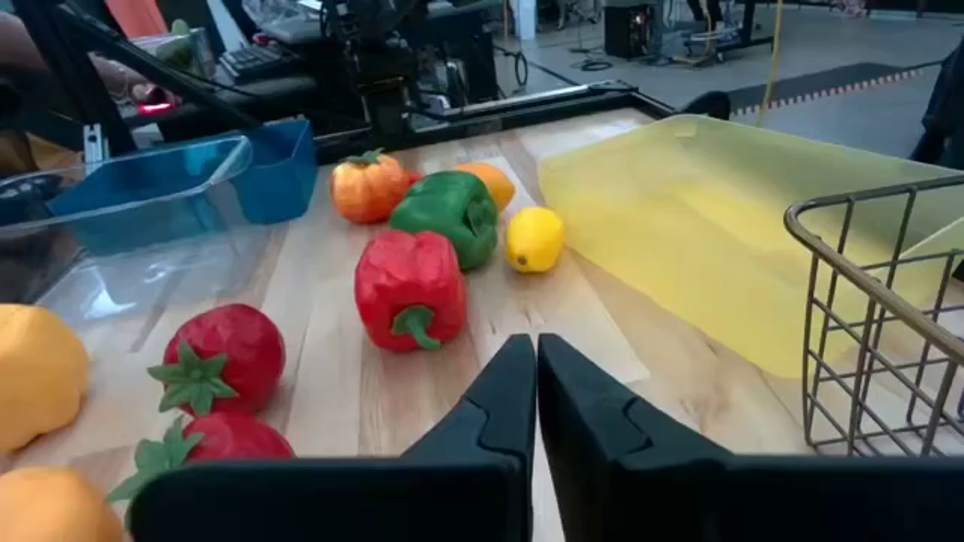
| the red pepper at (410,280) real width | 7 cm |
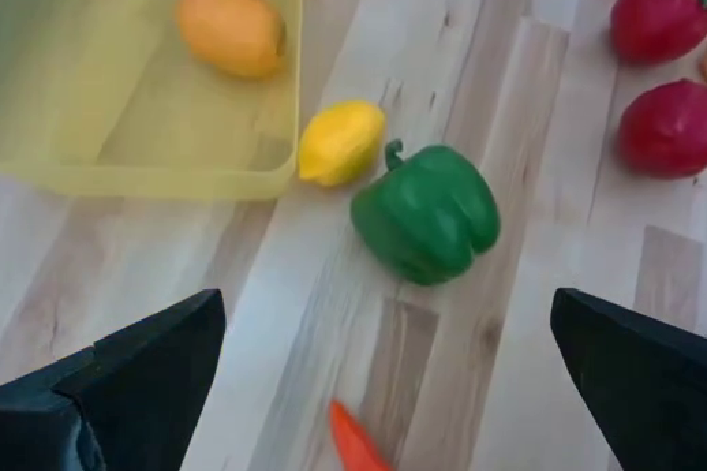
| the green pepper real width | 8 cm |
